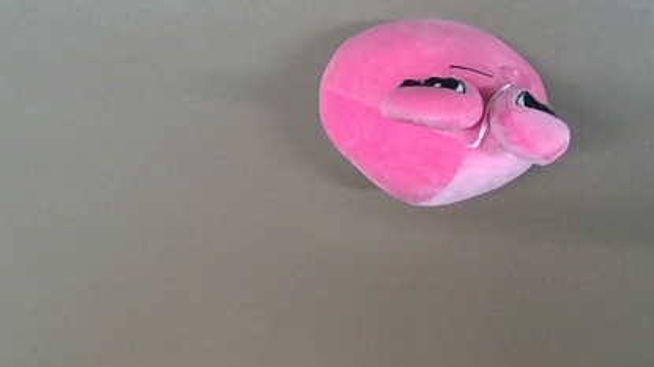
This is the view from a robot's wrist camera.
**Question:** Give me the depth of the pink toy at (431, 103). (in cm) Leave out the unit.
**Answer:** 37.7

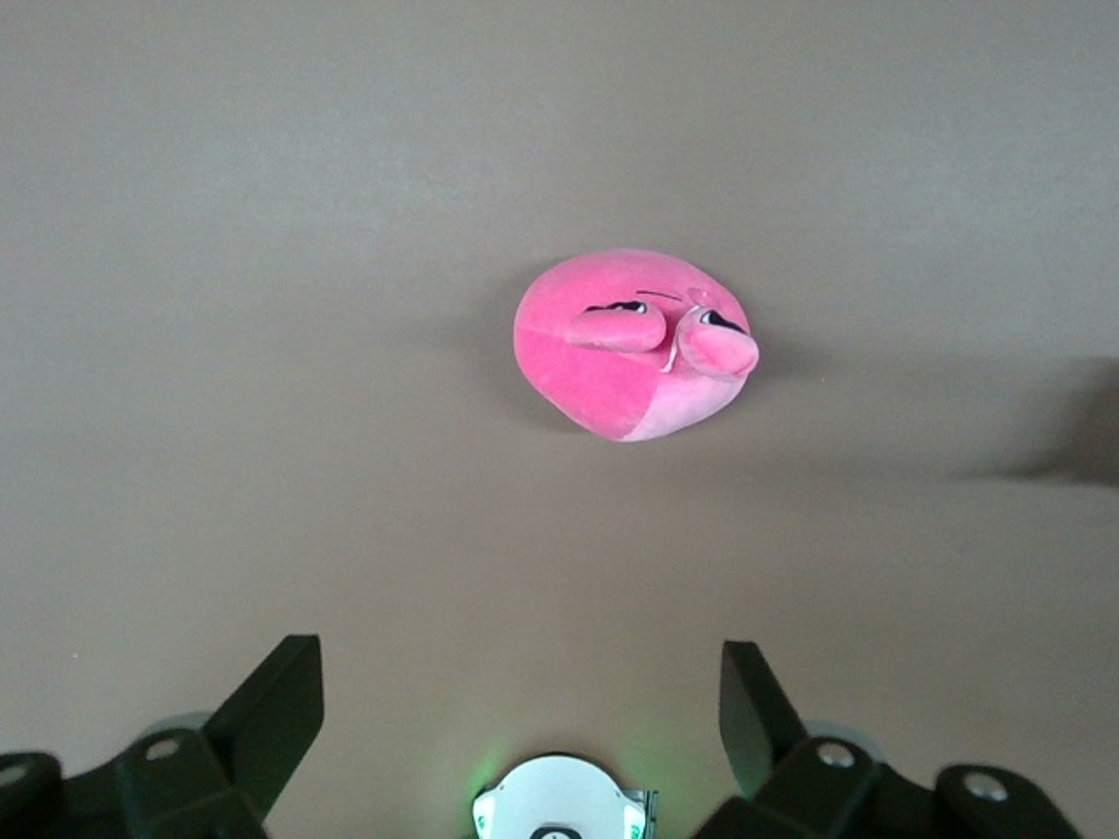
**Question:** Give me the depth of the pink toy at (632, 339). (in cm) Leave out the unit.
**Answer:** 41.5

